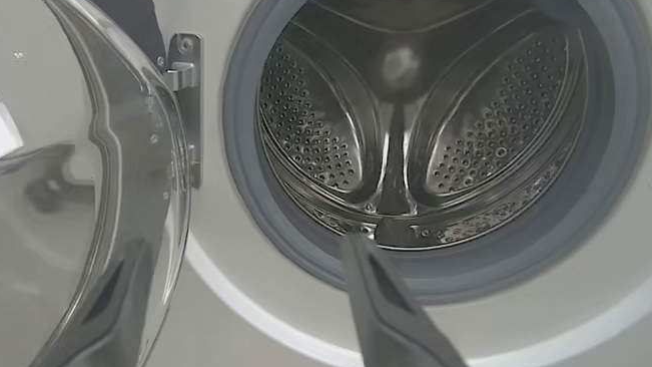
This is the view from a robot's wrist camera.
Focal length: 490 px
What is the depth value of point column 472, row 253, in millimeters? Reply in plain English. It's 471 mm away.
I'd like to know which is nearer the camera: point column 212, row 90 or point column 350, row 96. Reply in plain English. That's point column 212, row 90.
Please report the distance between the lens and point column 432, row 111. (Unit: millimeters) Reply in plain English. 707 mm or so.
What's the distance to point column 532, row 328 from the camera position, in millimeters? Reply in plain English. About 480 mm.
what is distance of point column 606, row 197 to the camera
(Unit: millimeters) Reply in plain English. Close to 425 mm.
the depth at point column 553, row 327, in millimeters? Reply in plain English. I'd say 476 mm.
